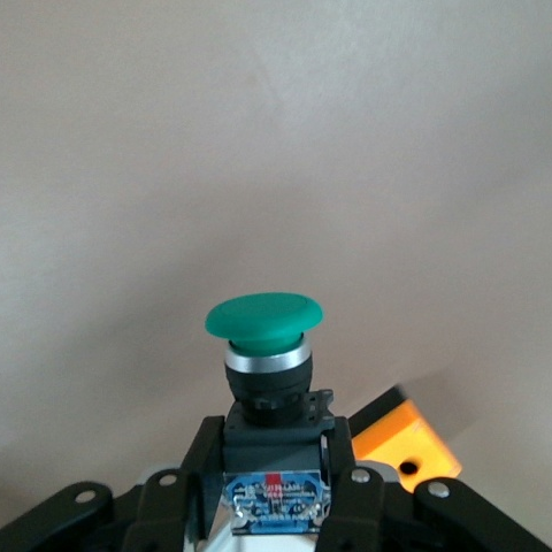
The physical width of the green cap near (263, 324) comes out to 3.5 cm.
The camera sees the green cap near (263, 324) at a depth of 13.4 cm.
